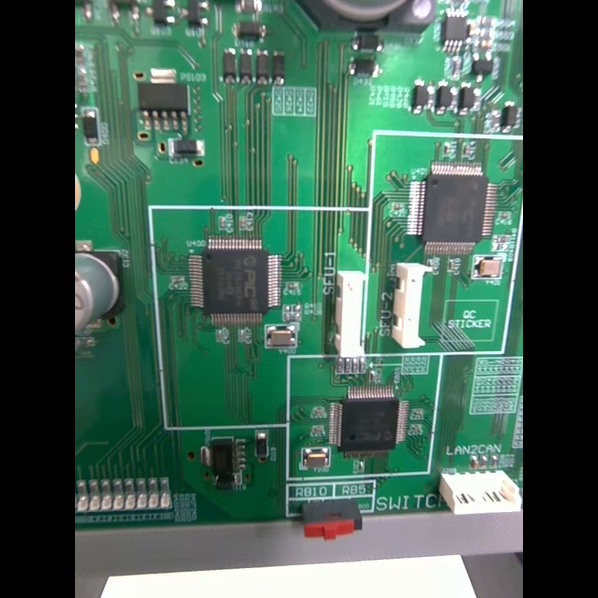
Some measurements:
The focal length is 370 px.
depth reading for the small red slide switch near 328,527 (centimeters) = 6.1
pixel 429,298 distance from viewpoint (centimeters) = 5.9
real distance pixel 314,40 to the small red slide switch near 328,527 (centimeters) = 7.5
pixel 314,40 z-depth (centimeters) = 5.0
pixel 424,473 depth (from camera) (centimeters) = 6.7
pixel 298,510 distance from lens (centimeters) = 6.7
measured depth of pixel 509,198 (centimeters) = 5.7
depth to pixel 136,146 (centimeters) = 5.1
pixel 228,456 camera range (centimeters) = 6.2
